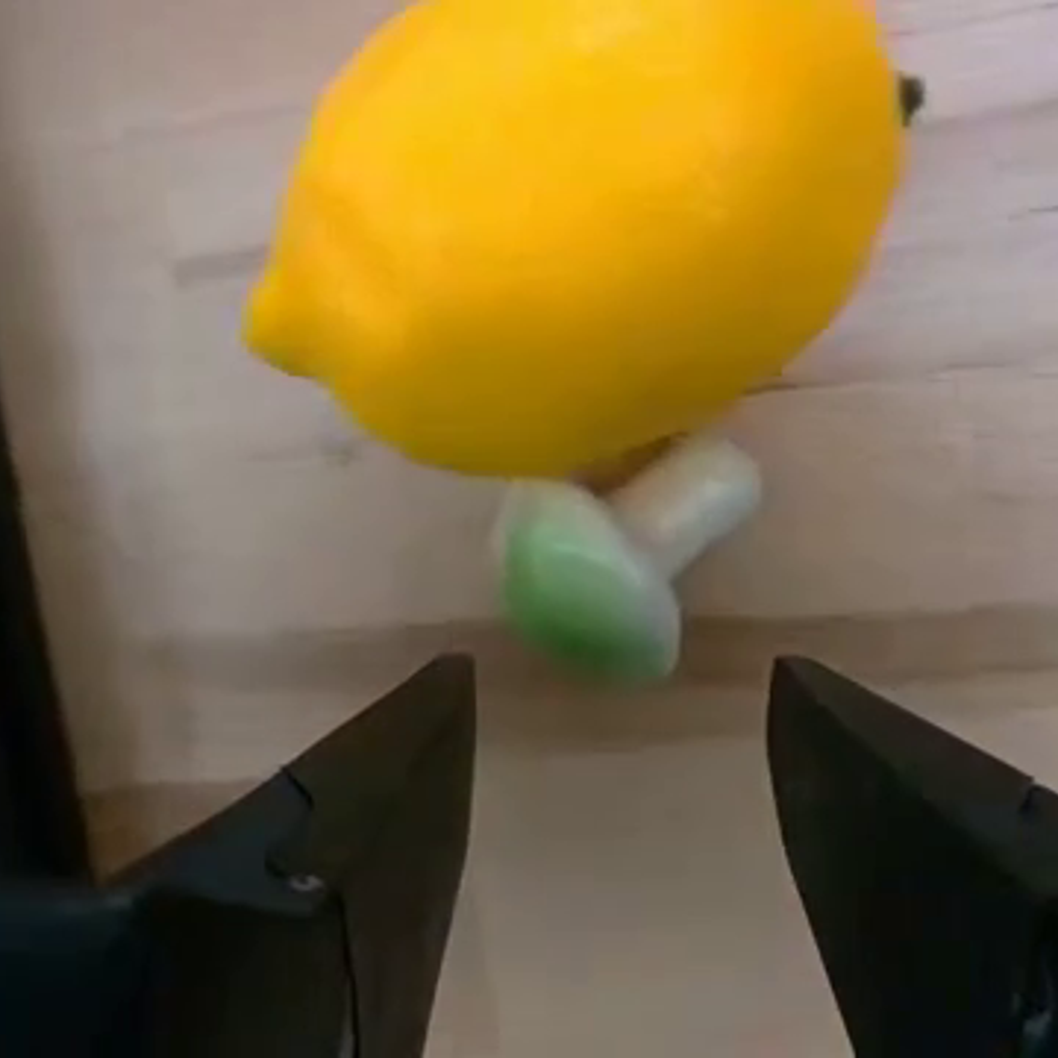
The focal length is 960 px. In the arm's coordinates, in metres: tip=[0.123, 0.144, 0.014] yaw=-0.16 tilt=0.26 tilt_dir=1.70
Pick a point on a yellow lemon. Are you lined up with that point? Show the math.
Yellow lemon: pixel (583, 218)
Where the gripper would land: (594, 657)
Offset right in the image ~ -0.001 m
Offset up in the image ~ 0.049 m
Image right, in the arm's axes = (cos(yaw), sin(yaw)) = (cos(-0.16), sin(-0.16)) = (0.987, -0.159)
Image up, in the arm's axes = (-sin(yaw), cos(yaw)) = (0.159, 0.987)
Move = offset right * image right + offset up * image up = -0.001 * (0.987, -0.159) + 0.049 * (0.159, 0.987) = (0.007, 0.049) m
Goal = tip + move = (0.123, 0.144) + (0.007, 0.049) = (0.130, 0.193) m
Length of the move = sqrt(0.007**2 + 0.049**2) = 0.049 m
Lined up (within 0.02 m)? 0.049 >= 0.02, so no
